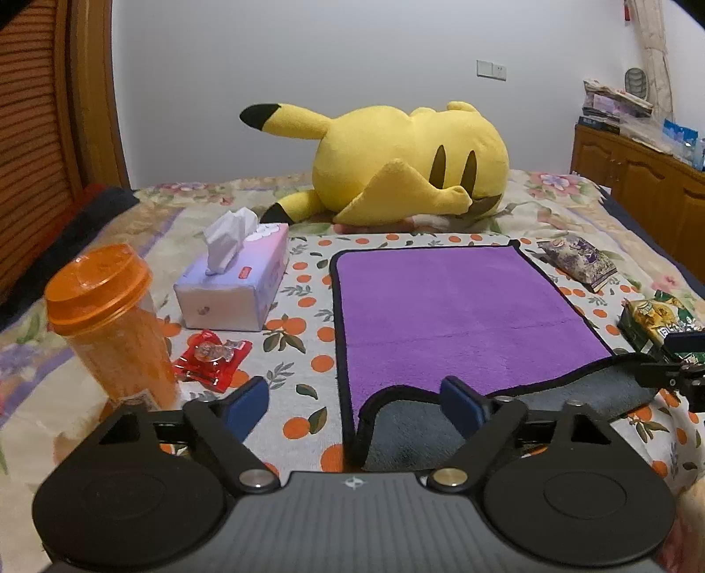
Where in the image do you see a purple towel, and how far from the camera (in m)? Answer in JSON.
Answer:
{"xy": [450, 304], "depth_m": 0.357}

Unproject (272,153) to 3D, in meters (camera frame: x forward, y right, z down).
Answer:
(1.504, -0.426, -0.773)

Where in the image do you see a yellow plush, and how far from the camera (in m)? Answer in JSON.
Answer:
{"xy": [397, 163], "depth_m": 0.458}

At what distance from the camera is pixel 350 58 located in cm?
123.9

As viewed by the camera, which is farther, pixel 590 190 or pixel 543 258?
pixel 590 190

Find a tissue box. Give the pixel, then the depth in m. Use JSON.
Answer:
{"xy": [238, 287], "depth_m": 0.295}

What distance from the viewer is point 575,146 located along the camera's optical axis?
4.797ft

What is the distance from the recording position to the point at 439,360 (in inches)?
11.32

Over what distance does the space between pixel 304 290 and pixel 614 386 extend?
0.351 meters

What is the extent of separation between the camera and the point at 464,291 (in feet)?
1.245

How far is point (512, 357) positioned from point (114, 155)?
1.936 meters

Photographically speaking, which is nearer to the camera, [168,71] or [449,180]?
[449,180]

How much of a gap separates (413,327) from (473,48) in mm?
1668

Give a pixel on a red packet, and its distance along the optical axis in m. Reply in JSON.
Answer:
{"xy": [212, 357], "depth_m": 0.271}

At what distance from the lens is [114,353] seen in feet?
0.541

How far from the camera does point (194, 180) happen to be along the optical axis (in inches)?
60.27

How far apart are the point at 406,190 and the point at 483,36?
4.827 feet

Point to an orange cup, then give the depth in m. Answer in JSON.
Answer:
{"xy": [110, 326], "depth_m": 0.155}

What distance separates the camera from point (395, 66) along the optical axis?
127.4cm

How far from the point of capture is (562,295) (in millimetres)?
374

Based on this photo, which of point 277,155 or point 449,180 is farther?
point 277,155

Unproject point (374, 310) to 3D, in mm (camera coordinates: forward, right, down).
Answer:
(349, 19, 5)
